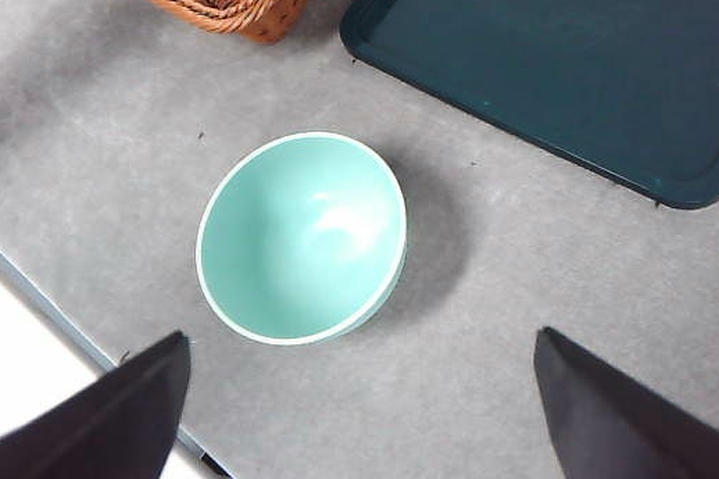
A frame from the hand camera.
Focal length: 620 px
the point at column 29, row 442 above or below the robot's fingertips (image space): Below
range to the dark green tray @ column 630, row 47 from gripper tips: 32 cm
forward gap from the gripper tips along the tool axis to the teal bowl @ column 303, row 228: 25 cm
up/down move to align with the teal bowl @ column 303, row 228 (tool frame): 9 cm down
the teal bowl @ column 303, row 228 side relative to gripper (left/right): Left
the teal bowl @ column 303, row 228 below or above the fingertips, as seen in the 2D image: Above
